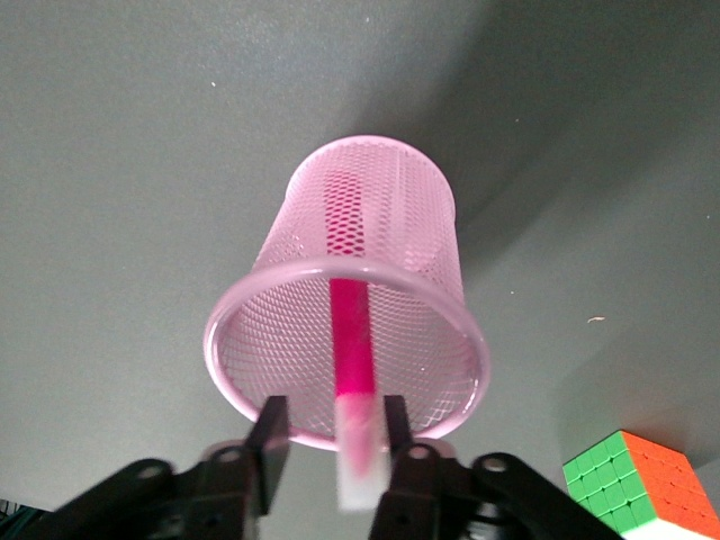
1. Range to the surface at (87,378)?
about 31.9 centimetres
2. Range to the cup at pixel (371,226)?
about 13.4 centimetres
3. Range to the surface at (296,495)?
about 40.2 centimetres
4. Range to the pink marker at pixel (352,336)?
about 15.0 centimetres
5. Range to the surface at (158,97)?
about 18.5 centimetres
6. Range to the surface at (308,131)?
about 18.8 centimetres
